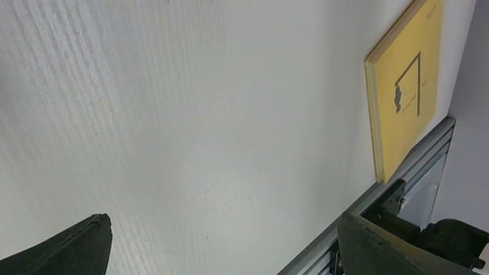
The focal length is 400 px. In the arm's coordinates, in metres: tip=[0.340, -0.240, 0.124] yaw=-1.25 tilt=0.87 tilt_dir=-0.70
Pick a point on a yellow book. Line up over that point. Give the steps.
Yellow book: pixel (401, 68)
Going straight down, the gripper lands at: (86, 146)
Gap right in the picture: about 0.376 m
Gap up in the picture: about -0.013 m, after correcting for the viewing angle (in raw pixels, the point is above the landing spot)
Picture right, in the arm's axes = (cos(yaw), sin(yaw)) = (cos(-1.25), sin(-1.25)) = (0.315, -0.949)
Picture up, in the arm's axes = (-sin(yaw), cos(yaw)) = (0.949, 0.315)
Move = gap right * picture right + gap up * picture up = 0.376 * (0.315, -0.949) + (-0.013) * (0.949, 0.315) = (0.106, -0.361) m
New position = tip + move = (0.340, -0.240) + (0.106, -0.361) = (0.446, -0.601) m
Distance to move = sqrt(0.106^2 + (-0.361)^2) = 0.376 m
Lined up before moving (within 0.02 m)? 0.376 >= 0.02, so no
